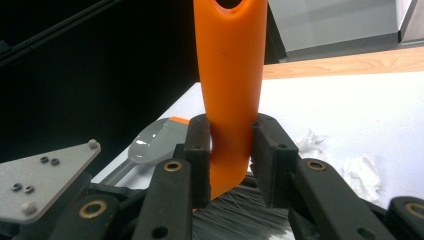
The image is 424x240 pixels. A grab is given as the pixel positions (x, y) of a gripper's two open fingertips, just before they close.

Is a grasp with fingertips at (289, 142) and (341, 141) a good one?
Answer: No

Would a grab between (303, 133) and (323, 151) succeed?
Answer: Yes

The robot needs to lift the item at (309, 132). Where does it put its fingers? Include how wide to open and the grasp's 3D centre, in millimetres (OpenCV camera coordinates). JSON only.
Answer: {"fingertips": [[310, 127], [312, 161]], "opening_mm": 67, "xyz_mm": [126, 29, 273]}

